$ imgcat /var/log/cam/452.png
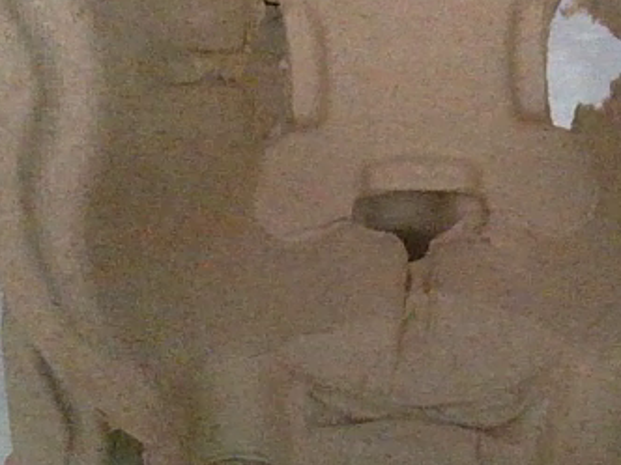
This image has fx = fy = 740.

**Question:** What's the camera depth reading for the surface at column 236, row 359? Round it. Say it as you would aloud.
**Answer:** ten centimetres

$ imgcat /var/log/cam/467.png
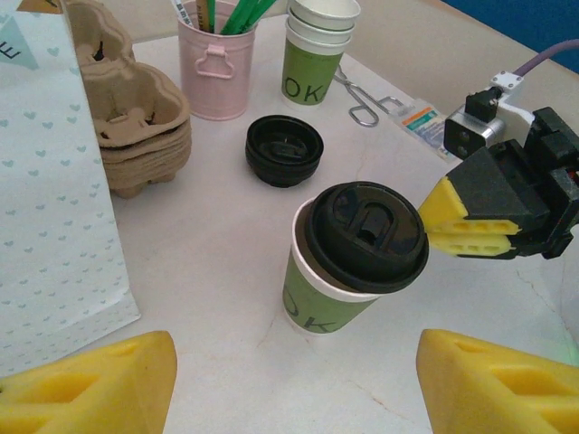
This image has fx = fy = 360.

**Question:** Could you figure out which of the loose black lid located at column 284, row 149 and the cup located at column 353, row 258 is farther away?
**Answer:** the loose black lid

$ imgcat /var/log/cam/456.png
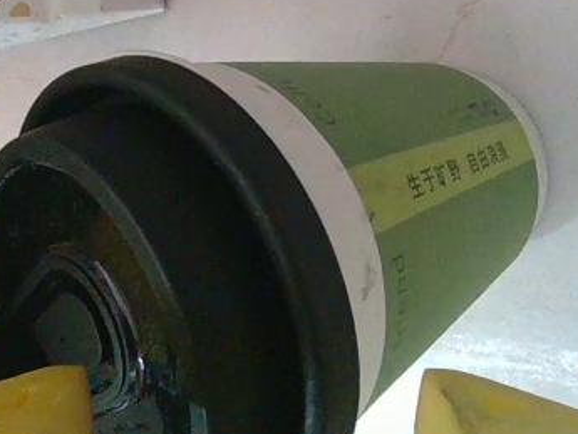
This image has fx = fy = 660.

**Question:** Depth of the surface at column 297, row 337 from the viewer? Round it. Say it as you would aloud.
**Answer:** nine centimetres

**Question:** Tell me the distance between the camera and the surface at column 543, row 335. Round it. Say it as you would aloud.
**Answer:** twenty centimetres

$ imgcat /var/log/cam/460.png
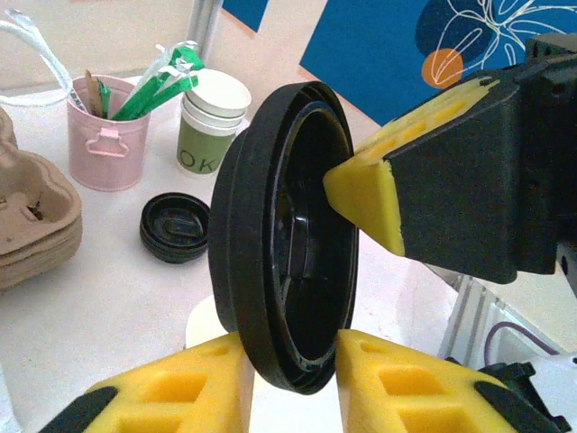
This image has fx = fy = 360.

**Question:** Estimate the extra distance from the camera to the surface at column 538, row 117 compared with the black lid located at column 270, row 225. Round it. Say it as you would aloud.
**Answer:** two centimetres

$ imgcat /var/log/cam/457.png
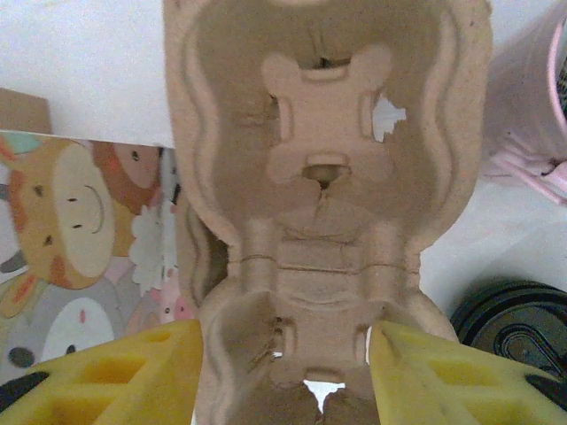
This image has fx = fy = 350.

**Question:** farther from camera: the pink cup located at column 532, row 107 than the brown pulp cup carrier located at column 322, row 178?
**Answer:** nope

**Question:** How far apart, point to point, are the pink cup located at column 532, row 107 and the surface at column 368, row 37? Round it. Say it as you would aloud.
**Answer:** seven centimetres

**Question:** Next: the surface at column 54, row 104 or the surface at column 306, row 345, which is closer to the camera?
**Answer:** the surface at column 306, row 345

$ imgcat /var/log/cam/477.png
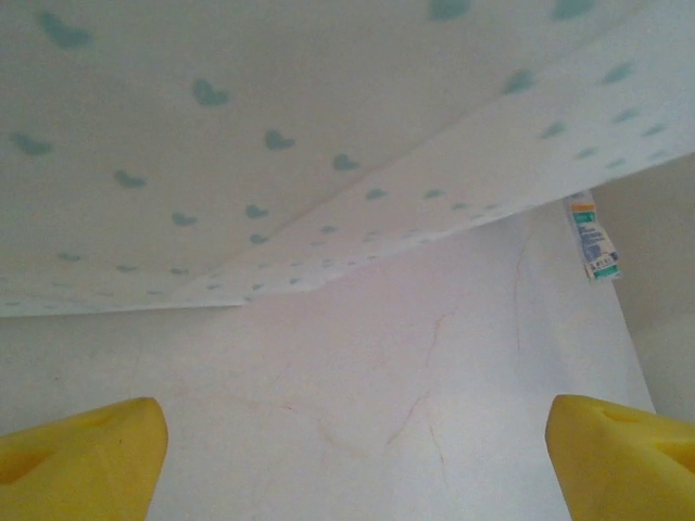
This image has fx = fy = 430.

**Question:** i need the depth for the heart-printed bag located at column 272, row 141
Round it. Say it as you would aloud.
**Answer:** five centimetres

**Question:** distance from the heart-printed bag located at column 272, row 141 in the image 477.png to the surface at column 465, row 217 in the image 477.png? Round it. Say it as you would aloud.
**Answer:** five centimetres

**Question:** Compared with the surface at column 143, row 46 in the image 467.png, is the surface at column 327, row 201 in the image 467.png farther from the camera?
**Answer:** nope

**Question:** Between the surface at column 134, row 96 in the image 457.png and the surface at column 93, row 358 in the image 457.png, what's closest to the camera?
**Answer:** the surface at column 93, row 358 in the image 457.png

